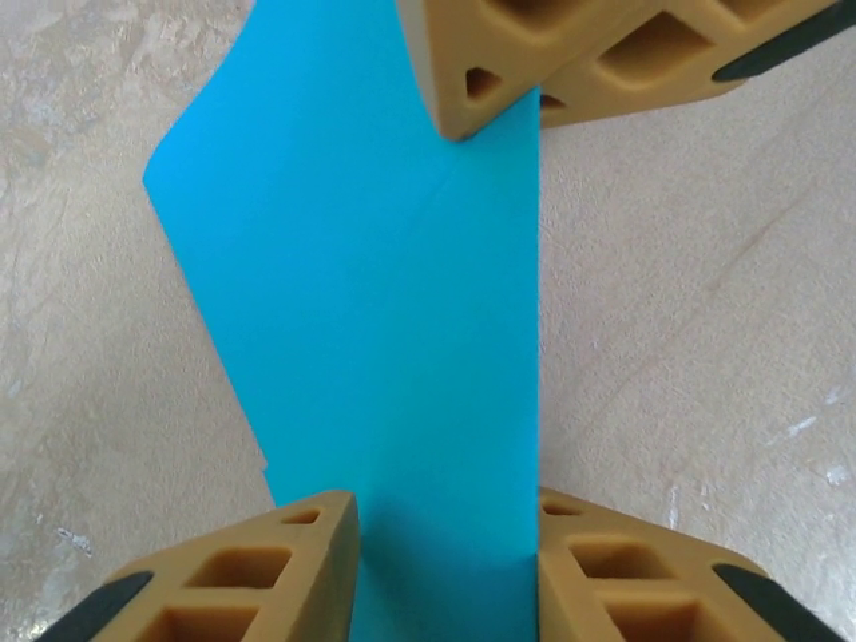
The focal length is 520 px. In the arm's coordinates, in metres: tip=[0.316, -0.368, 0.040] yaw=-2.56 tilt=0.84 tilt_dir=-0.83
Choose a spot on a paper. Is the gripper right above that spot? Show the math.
Paper: at (274, 166)
Spot straight below the gripper: (427, 507)
Offset right in the picture ≈ -0.038 m
Offset up in the picture ≈ 0.078 m
Picture right, in the arm's axes = (cos(yaw), sin(yaw)) = (cos(-2.56), sin(-2.56)) = (-0.836, -0.549)
Picture up, in the arm's axes = (-sin(yaw), cos(yaw)) = (0.549, -0.836)
Move = offset right × picture right + offset up × picture up = -0.038 × (-0.836, -0.549) + 0.078 × (0.549, -0.836) = (0.075, -0.044) m
Goal = tip + move = (0.316, -0.368) + (0.075, -0.044) = (0.391, -0.412) m
Length of the move = √(0.075² + (-0.044)²) = 0.087 m
Lined up (within 0.02 m)? 0.087 ≥ 0.02, so no
